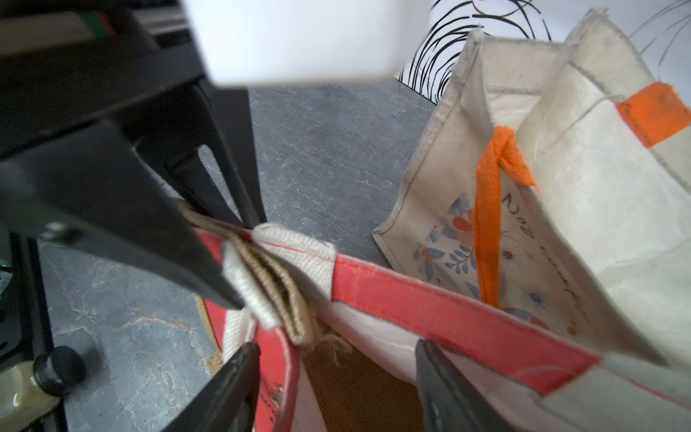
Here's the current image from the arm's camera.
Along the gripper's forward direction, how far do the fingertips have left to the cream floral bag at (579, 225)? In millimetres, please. 121 mm in the pointing direction.
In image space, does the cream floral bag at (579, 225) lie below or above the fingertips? In the picture, the cream floral bag at (579, 225) is above the fingertips.
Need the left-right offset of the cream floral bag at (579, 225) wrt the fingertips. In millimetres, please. I'd say 205 mm to the right.
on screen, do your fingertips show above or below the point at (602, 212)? The fingertips appear below the point at (602, 212) in the camera image.
